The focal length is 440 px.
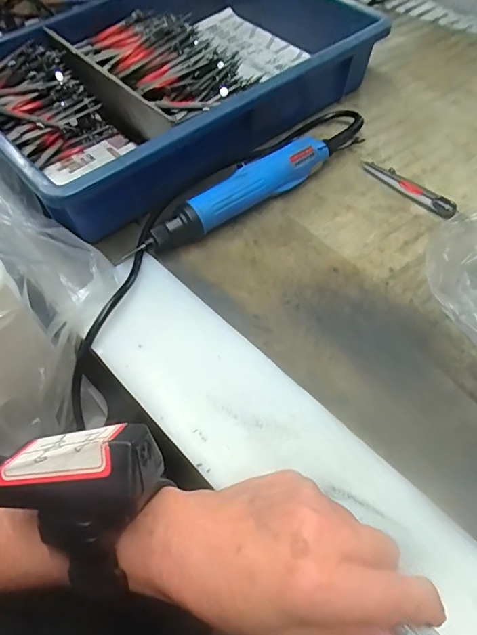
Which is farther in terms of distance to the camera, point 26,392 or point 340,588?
point 26,392

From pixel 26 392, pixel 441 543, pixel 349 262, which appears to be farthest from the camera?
pixel 349 262

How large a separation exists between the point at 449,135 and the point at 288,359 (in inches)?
13.65

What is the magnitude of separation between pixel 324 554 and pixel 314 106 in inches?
18.90

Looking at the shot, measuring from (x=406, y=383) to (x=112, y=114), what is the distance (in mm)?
417

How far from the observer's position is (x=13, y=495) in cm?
19.0

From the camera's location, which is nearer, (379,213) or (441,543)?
(441,543)

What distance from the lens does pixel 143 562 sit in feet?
0.65

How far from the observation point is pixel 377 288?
0.39 meters

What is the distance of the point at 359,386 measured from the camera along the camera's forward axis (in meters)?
0.34

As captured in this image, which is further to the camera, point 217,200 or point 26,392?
point 217,200

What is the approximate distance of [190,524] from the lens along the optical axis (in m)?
0.21

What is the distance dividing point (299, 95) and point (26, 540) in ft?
1.51

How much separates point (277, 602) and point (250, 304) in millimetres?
238

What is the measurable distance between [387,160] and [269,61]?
0.23 m

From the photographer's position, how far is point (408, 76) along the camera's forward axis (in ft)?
1.84

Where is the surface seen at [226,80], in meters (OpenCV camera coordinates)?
(-0.012, -0.247, 0.457)

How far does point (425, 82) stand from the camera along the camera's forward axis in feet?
1.81

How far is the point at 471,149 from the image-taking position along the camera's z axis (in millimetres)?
479

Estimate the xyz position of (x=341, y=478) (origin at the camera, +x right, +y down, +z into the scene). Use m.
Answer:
(0.068, 0.107, 0.290)

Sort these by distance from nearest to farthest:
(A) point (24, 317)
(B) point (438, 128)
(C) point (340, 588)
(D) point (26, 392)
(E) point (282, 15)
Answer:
1. (C) point (340, 588)
2. (A) point (24, 317)
3. (D) point (26, 392)
4. (B) point (438, 128)
5. (E) point (282, 15)

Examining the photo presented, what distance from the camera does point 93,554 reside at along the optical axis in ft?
0.63

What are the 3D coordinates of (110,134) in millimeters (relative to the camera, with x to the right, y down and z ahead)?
(-145, -207, 496)
